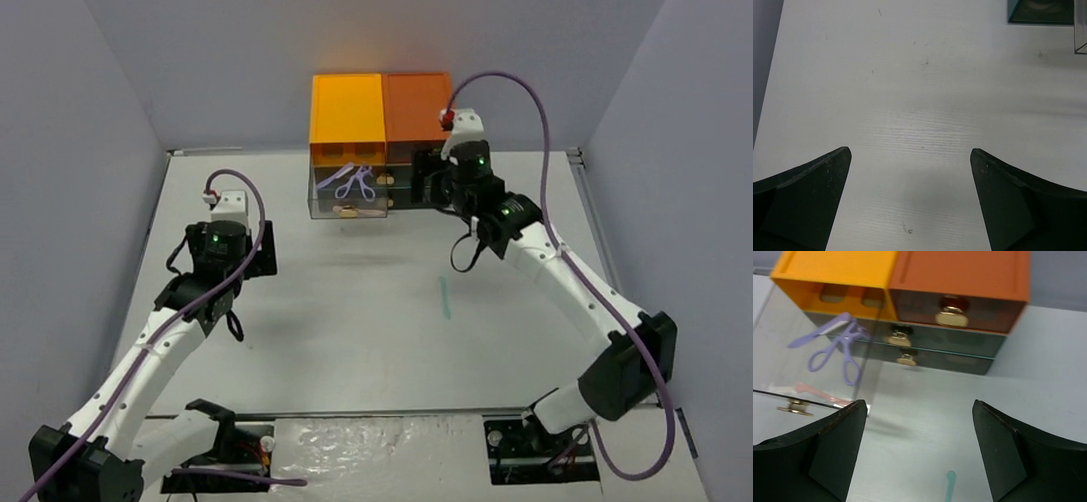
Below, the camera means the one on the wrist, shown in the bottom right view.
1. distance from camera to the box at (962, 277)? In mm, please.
The camera is 242 mm from the box at (962, 277).
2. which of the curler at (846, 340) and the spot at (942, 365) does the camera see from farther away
The spot at (942, 365) is further away.
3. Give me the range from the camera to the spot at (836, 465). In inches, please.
Close to 3.9 in.
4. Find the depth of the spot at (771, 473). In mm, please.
Approximately 58 mm.
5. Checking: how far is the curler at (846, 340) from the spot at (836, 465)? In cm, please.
Around 22.0 cm.
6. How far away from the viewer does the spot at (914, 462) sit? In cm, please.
Estimated at 39.6 cm.
